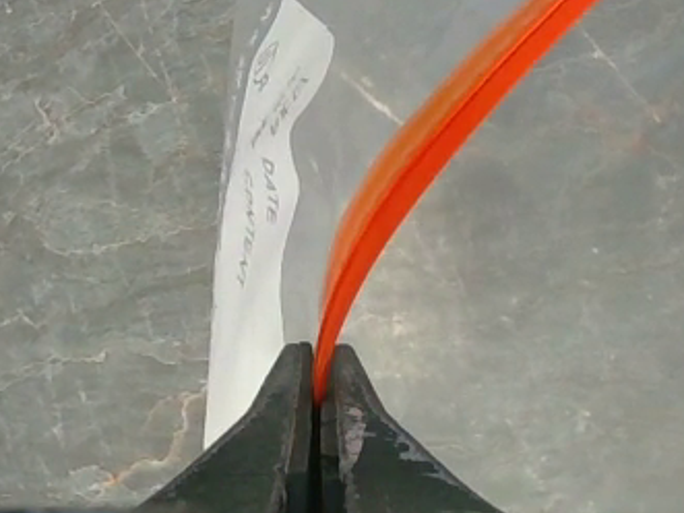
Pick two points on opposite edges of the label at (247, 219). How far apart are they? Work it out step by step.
Physical size ≈ 3.4 cm
Edges: (221, 215), (290, 227)
Apparent size = √((290 - 221)² + (227 - 215)²) = 70 px
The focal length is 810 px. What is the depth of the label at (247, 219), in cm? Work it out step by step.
Distance from the camera = focal length × physical size / apparent size = 810 × 3.4 / 70 = 39.3 cm
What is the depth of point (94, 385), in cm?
41.4
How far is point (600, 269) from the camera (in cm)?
33.5
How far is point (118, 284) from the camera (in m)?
0.402
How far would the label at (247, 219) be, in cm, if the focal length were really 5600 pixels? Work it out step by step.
Distance from the camera = focal length × physical size / apparent size = 5600 × 3.4 / 70 = 272.0 cm
